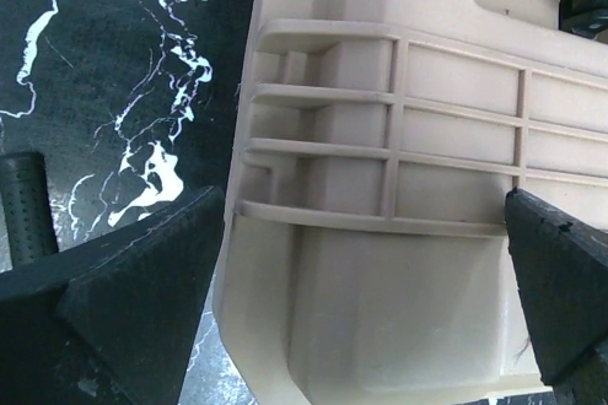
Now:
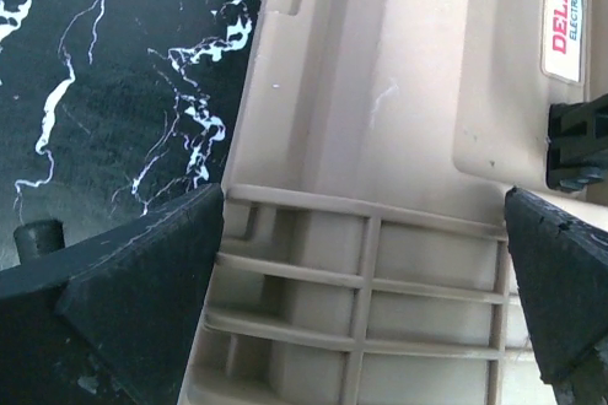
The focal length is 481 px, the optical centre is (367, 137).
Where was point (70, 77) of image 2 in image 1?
[53, 9]
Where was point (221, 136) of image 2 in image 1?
[208, 78]
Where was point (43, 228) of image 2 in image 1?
[24, 159]
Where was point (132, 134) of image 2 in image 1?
[116, 70]
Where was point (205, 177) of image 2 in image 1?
[190, 118]
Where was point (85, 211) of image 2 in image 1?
[67, 145]
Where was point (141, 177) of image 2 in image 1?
[125, 114]
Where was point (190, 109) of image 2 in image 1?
[177, 49]
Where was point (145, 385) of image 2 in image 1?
on the gripper
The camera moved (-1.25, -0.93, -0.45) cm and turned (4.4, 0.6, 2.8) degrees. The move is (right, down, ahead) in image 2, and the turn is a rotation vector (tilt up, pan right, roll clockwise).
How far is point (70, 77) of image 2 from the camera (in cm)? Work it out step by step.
Same point in image 1: (53, 9)
Lens distortion: small
With the camera's turn undone = (53, 9) rotated by (-4.4, -0.6, -2.8) degrees = (46, 62)
Parallax in x = 46 - 70 = -24 px
Pixels from centre = 46 - 367 = -321 px
Depth = (focal length · move right - pixels from centre · move ahead) / parallax = (481 · (-1.25) - (-321) · (-0.45)) / (-24) = (-601.25 - 144.45) / (-24) = -745.7 / (-24) = 31.1 cm
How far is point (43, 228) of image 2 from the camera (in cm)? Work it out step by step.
Same point in image 1: (24, 159)
Lens distortion: small
With the camera's turn undone = (24, 159) rotated by (-4.4, -0.6, -2.8) degrees = (16, 214)
Parallax in x = 16 - 43 = -27 px
Pixels from centre = 16 - 367 = -351 px
Depth = (focal length · move right - pixels from centre · move ahead) / parallax = (481 · (-1.25) - (-351) · (-0.45)) / (-27) = (-601.25 - 157.95) / (-27) = -759.2 / (-27) = 28.1 cm
